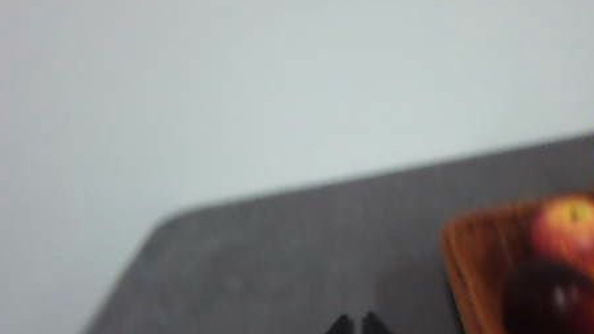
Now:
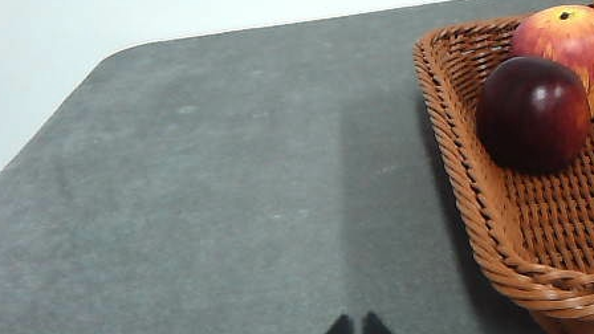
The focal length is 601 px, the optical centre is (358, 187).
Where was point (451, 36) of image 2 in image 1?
[474, 225]
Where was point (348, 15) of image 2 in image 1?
[375, 174]
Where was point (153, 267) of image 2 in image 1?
out of view
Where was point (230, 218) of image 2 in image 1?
out of view
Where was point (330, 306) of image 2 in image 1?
out of view
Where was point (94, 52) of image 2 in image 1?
[147, 218]
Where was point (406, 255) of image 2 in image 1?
out of view
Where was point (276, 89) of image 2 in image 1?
[315, 259]
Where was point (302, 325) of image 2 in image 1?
out of view
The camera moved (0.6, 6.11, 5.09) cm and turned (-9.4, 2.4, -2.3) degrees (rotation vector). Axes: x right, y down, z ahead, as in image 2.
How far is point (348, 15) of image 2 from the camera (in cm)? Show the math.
Match in image 1: (375, 174)
Lens distortion: small
With the camera's turn undone = (375, 174) rotated by (9.4, -2.4, 2.3) degrees = (352, 74)
Parallax in y = 74 - 15 = 59 px
Pixels from centre = 74 - 187 = -113 px
Depth = (focal length * move down - pixels from centre * move ahead) / parallax = (601 * 6.11 - (-113) * 5.09) / 59 = (3672.11 - (-575.17)) / 59 = 4247.28 / 59 = 72.0 cm
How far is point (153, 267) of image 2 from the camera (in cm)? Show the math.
Match in image 1: out of view, so can't triangulate
Depth ≈ 35.1 cm
